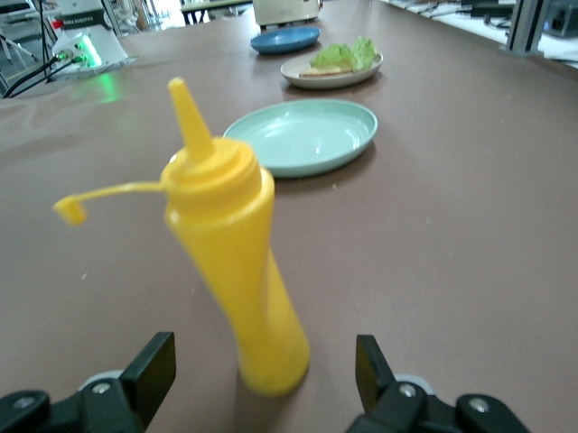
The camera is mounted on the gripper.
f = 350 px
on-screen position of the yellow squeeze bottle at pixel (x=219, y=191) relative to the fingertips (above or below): above
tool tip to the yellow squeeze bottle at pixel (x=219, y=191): 8.3 cm
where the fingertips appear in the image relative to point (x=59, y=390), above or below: above
